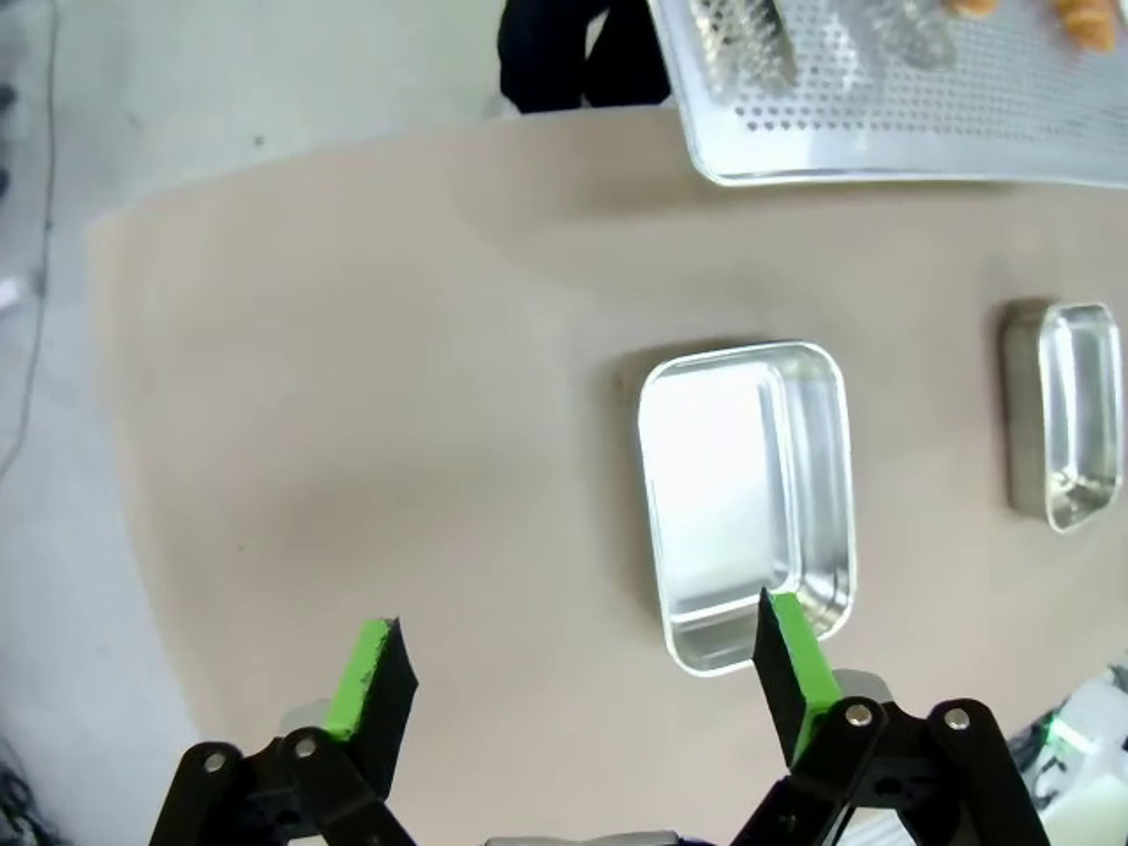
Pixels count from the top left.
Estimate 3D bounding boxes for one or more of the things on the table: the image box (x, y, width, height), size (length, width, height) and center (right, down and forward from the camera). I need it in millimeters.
- rectangular metal tray: [638, 342, 219, 333], [185, 122, 45], [114, 48, 379] mm

